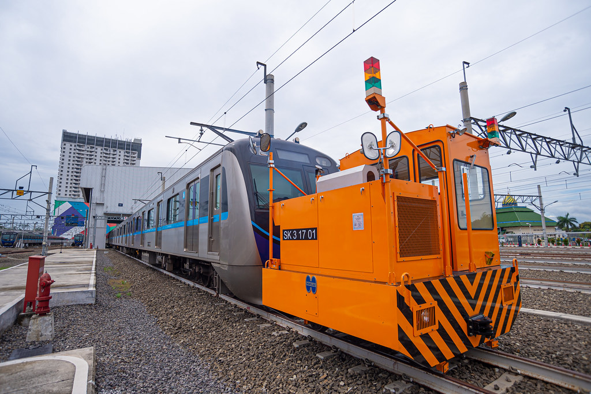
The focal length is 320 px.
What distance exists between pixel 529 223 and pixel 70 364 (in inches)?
2272

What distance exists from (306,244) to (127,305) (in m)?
4.89

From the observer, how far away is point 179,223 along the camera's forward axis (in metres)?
8.97

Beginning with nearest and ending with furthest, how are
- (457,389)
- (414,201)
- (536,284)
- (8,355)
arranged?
(457,389)
(414,201)
(8,355)
(536,284)

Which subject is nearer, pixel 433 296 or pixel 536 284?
pixel 433 296

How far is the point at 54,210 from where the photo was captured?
3009 cm

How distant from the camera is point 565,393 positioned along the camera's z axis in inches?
109

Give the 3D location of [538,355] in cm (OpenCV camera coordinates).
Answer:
(280, 182, 365)

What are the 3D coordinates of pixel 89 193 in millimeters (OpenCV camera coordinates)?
(-28332, -436, 43469)

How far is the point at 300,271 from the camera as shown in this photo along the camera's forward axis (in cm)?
423

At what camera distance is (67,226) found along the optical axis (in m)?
39.1

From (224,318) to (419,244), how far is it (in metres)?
3.74

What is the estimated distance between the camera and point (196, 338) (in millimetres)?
4703

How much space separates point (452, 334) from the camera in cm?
312

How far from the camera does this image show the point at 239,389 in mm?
3168

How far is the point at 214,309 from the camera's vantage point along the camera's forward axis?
6.11 meters

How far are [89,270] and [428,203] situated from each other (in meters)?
12.9

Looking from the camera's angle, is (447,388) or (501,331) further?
(501,331)

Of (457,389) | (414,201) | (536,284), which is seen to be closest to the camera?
(457,389)

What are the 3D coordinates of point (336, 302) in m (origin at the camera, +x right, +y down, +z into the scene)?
(0.44, 1.13, 3.41)

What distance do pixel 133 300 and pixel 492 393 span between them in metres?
7.19

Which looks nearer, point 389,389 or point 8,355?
point 389,389

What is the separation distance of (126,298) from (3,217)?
4967 centimetres
